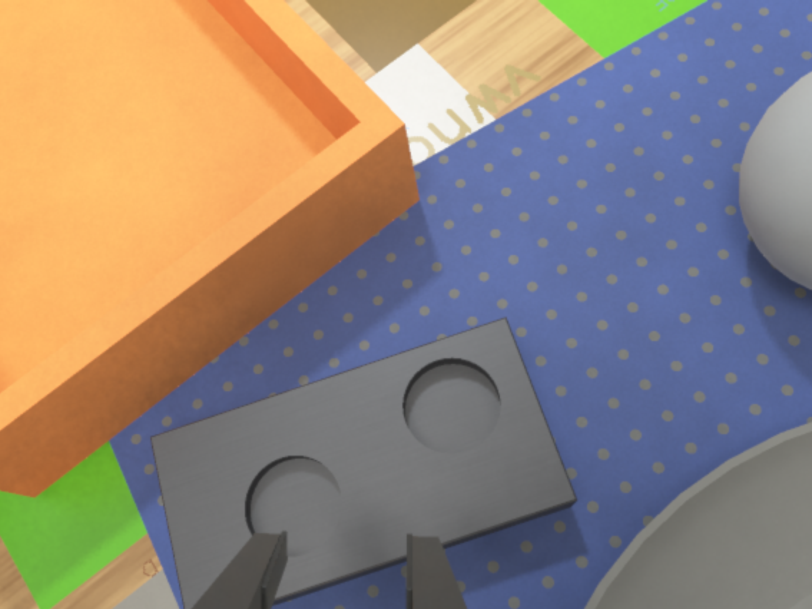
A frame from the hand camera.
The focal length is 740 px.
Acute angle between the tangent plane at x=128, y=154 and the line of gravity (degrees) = 90
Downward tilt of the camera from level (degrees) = 68
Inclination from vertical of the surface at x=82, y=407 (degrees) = 0
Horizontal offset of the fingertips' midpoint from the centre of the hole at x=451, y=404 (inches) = 1.6
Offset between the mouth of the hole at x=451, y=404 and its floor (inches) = 0.2
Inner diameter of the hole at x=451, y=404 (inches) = 0.9
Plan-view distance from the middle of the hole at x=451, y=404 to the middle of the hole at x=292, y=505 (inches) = 1.8
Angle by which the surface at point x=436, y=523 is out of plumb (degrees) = 90
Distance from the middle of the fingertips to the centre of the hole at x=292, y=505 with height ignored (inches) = 1.0
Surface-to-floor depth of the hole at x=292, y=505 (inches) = 0.2
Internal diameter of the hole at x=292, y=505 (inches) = 0.9
